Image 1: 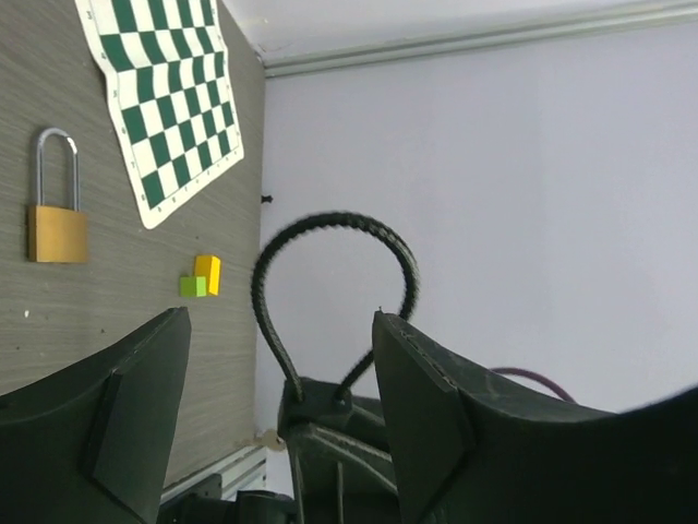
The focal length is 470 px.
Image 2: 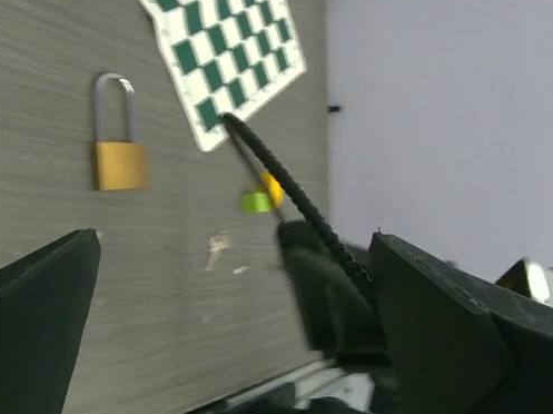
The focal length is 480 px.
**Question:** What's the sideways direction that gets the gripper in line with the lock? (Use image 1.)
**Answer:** left

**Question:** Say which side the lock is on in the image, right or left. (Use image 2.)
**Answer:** left

